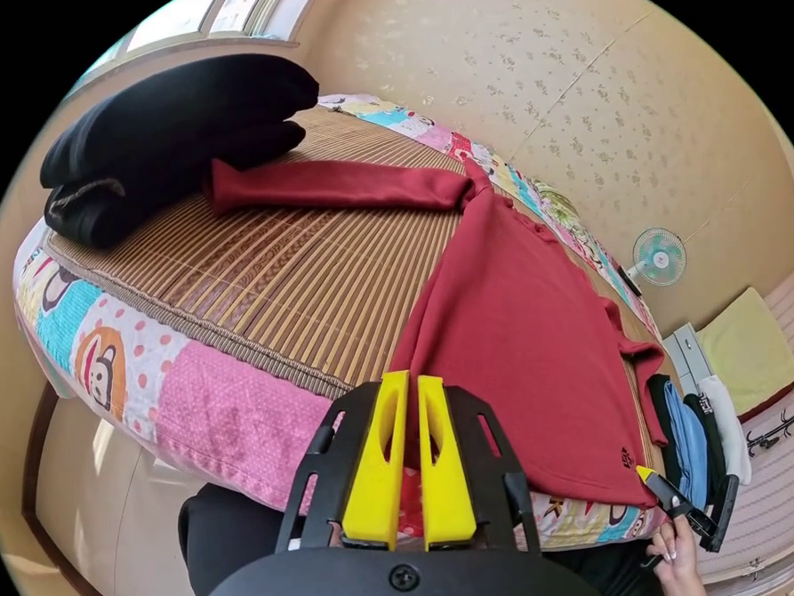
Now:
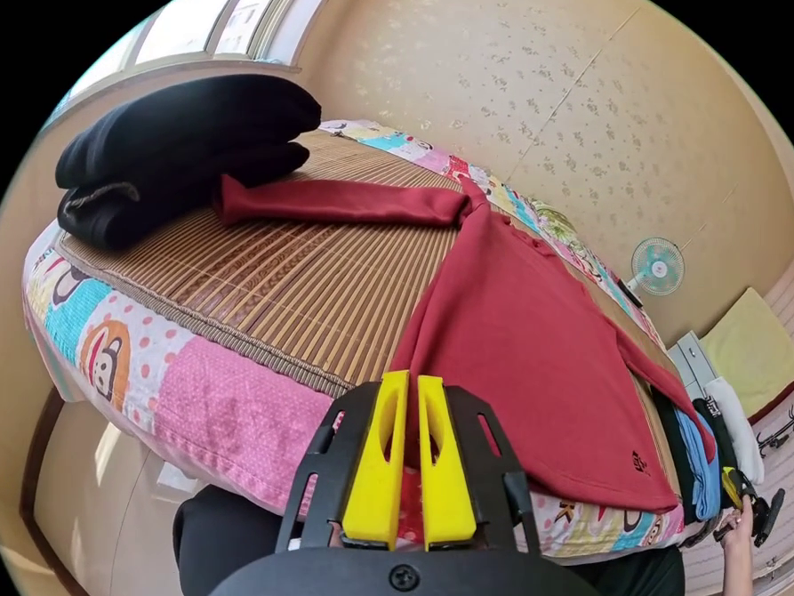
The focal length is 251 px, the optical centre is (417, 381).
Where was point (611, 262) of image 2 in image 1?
[612, 249]
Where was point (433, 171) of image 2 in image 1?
[435, 149]
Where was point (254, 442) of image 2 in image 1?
[258, 450]
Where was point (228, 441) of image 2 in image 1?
[231, 449]
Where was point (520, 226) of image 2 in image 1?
[522, 209]
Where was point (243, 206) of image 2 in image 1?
[235, 194]
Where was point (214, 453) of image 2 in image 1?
[219, 460]
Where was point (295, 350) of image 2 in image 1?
[294, 351]
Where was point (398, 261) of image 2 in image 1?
[398, 250]
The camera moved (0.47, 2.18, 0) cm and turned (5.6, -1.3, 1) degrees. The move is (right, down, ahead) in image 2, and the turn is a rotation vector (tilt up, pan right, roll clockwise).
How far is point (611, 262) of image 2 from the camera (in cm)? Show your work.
Same point in image 1: (612, 249)
Lens distortion: too large to triangulate
Depth: about 151.3 cm
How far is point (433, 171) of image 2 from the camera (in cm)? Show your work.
Same point in image 1: (435, 149)
Lens distortion: too large to triangulate
Depth: about 75.5 cm
